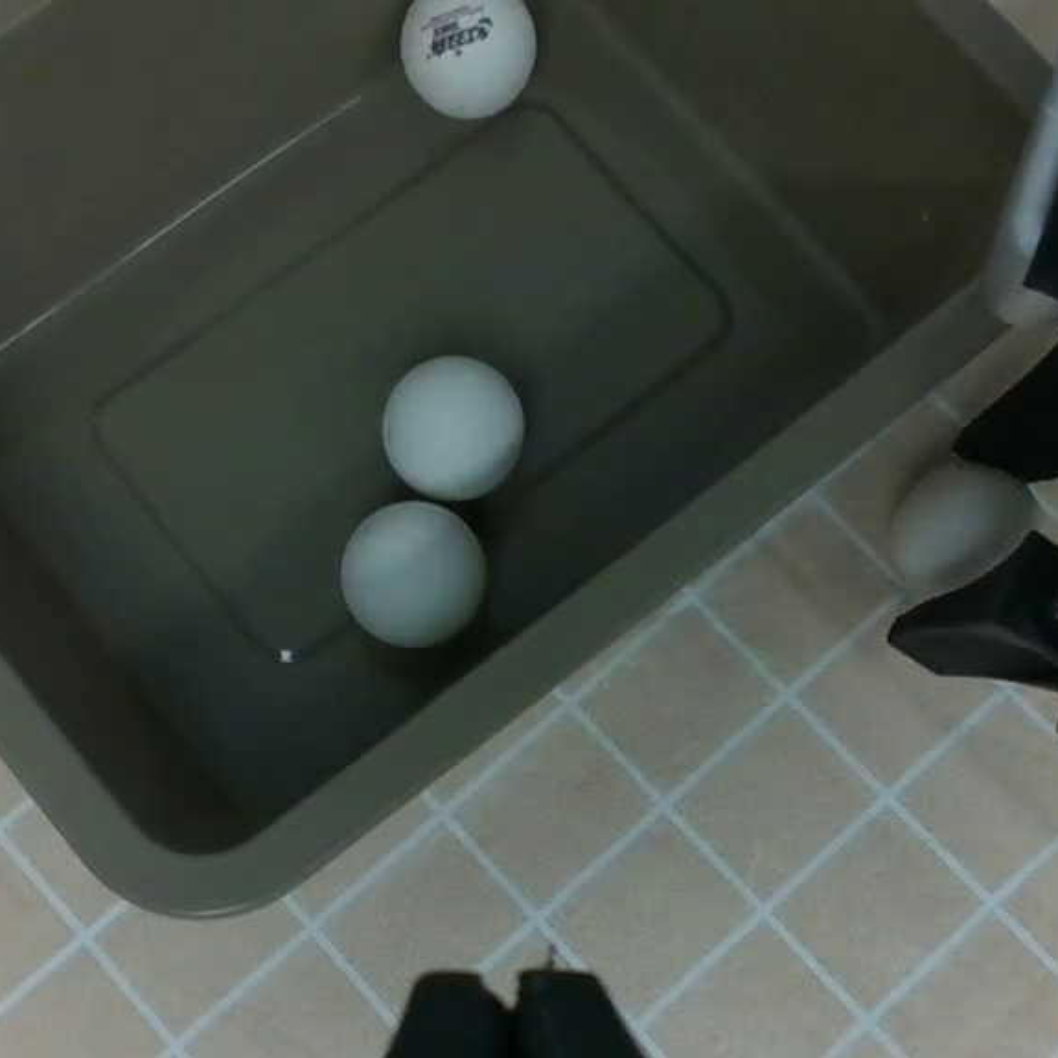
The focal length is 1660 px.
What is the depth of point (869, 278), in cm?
48.0
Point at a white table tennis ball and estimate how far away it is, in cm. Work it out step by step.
Pixel: (484, 67)
Opposite edges: (402, 59), (534, 59)
Size in pixels = 534 - 402 = 132 px
Real size ≈ 3.9 cm
Depth = focal length * real size / size in pixels = 1660 * 3.9 / 132 = 49.0 cm
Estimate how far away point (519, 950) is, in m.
0.450
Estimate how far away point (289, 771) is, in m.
0.453
